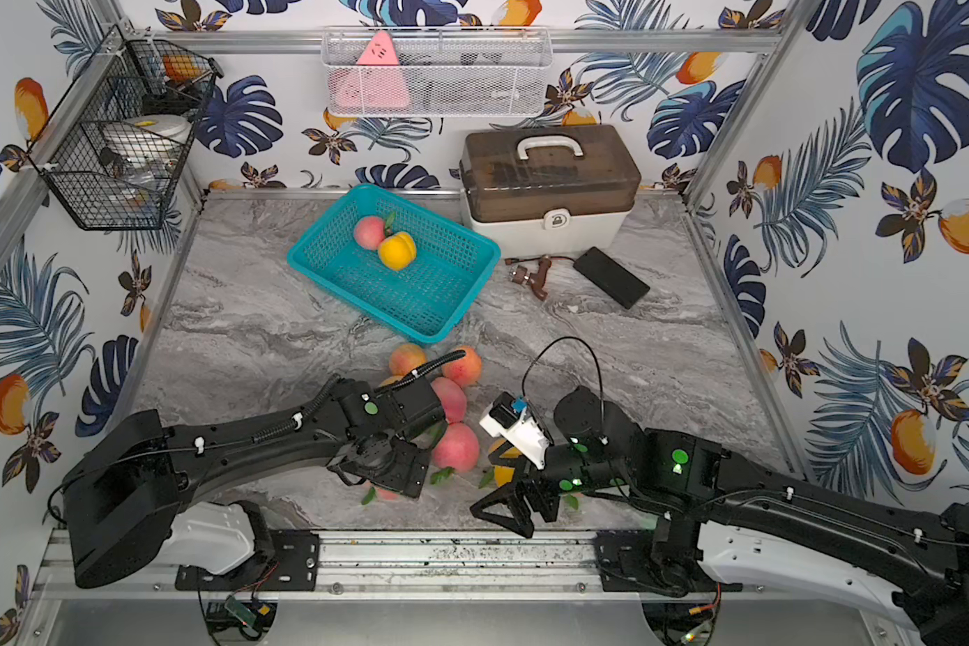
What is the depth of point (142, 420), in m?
0.457
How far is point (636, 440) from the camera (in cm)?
57.6
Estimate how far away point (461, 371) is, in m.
0.890
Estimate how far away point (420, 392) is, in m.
0.648
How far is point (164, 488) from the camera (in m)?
0.426
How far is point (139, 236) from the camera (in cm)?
103.8
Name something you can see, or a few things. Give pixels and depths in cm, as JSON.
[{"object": "yellow red peach", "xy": [398, 250], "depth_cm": 105.3}, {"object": "pink peach", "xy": [369, 231], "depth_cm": 108.6}, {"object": "black phone", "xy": [626, 289], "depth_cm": 106.3}, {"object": "small brown tool", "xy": [521, 275], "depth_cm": 105.6}, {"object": "aluminium front rail", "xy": [353, 567], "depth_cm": 76.9}, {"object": "brown lidded storage box", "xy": [563, 193], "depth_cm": 99.4}]
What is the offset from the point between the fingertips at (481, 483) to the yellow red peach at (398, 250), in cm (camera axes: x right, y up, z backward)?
-12.5, 31.5, -35.1
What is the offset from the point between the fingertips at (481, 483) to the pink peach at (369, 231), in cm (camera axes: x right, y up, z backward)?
-18.8, 35.4, -38.5
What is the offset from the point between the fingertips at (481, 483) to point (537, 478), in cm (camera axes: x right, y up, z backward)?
5.8, 4.2, 8.1
